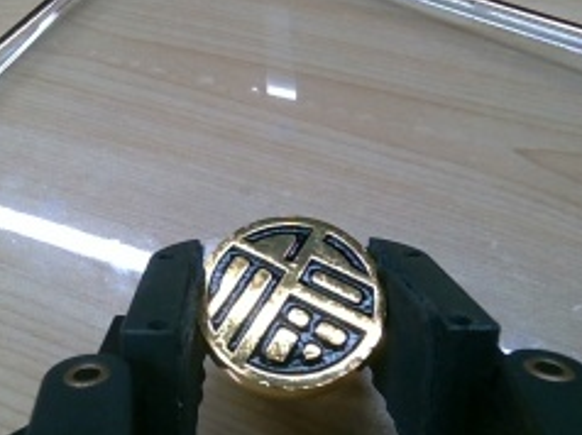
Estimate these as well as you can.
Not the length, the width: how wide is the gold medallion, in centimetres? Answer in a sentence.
In reality, the gold medallion is 2.8cm wide.
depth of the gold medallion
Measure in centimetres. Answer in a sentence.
The range from the camera to the gold medallion is 8.5cm.
